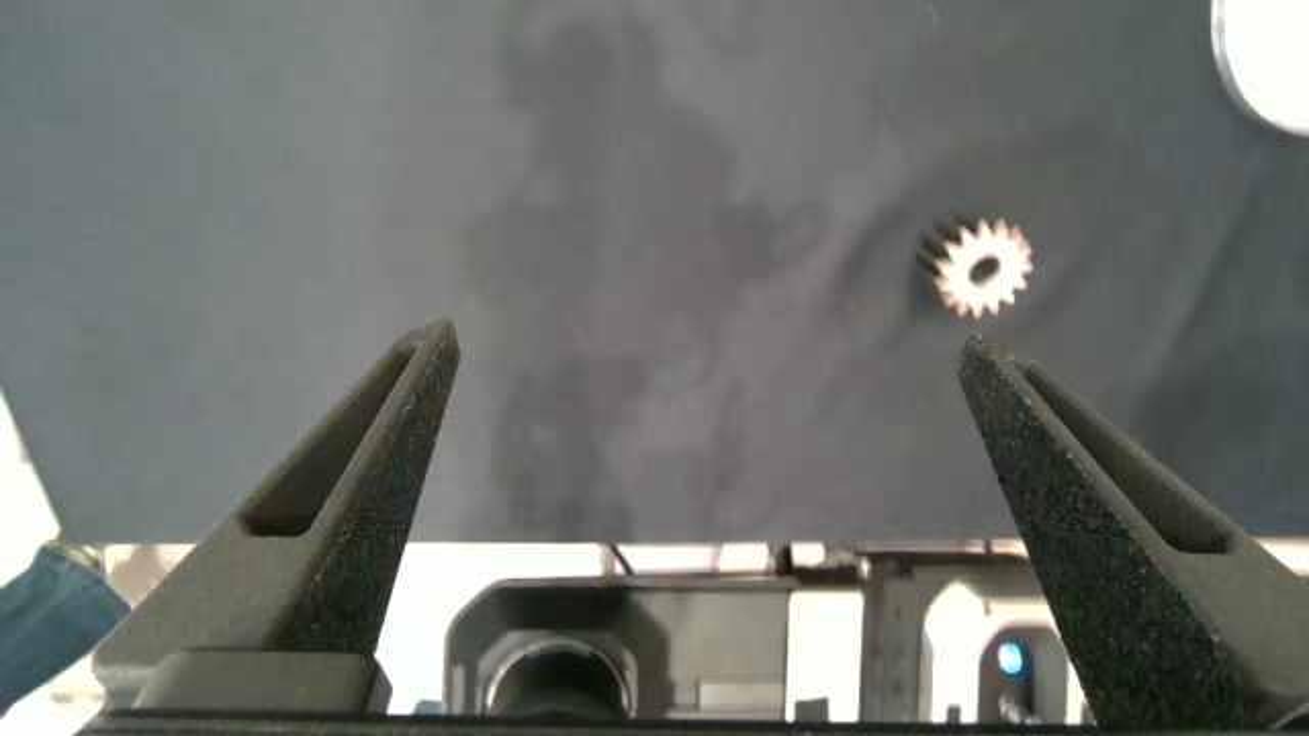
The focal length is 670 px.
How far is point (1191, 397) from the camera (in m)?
0.356
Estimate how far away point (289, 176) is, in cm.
27.5
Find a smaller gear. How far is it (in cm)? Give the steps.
Position in the image: (974, 262)
Endpoints: (935, 287), (1029, 247)
Span in pixels = √((1029 − 935)² + (287 − 247)²) = 102 px
Physical span ≈ 4.3 cm
Depth = focal length × physical span / span in pixels = 670 × 4.3 / 102 = 28.2 cm
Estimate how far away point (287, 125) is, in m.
0.266
